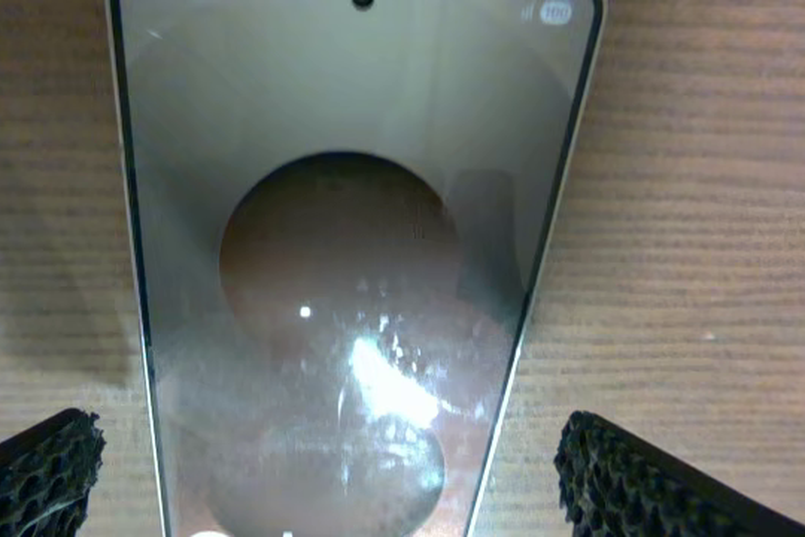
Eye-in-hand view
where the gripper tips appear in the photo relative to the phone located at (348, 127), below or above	Below.
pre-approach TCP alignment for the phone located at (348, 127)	0.1 inches to the right, then 2.2 inches up.
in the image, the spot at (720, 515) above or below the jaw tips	Below.
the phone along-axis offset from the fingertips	0.9 inches.
